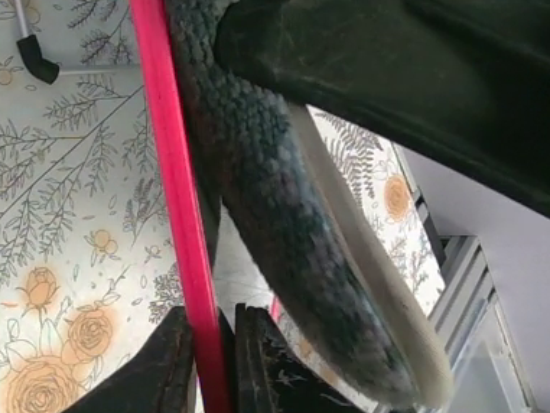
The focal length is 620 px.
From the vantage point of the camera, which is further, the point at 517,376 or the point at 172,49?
the point at 517,376

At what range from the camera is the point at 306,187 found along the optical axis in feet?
0.382

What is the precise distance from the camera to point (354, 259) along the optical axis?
0.388 ft

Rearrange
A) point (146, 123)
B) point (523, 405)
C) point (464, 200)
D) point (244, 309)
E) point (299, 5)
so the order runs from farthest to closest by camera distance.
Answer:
point (523, 405) > point (464, 200) > point (146, 123) > point (244, 309) > point (299, 5)

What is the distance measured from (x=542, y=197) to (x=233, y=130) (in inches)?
2.40

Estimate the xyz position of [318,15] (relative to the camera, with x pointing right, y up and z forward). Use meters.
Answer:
(0.007, 0.033, 0.112)

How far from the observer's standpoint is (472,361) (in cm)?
66.4

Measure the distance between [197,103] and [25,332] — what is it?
0.755ft

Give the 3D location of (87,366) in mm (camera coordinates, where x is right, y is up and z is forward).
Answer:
(-102, -87, 326)

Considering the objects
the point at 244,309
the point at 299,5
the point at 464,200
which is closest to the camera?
the point at 299,5

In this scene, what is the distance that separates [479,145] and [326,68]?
3.4 cm

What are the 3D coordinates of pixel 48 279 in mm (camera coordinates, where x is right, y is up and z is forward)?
(-117, -38, 312)

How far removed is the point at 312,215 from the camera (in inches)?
4.61

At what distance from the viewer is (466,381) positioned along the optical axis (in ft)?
2.147

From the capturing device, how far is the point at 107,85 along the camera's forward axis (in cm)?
34.6

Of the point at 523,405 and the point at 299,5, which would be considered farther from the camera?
the point at 523,405

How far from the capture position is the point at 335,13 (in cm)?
11.2

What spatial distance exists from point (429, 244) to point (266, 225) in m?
0.515

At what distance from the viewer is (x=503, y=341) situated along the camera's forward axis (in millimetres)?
732

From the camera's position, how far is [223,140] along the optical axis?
0.387 ft

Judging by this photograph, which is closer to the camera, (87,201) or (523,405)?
(87,201)

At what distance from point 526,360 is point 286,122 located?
743mm

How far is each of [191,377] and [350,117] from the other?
57 mm
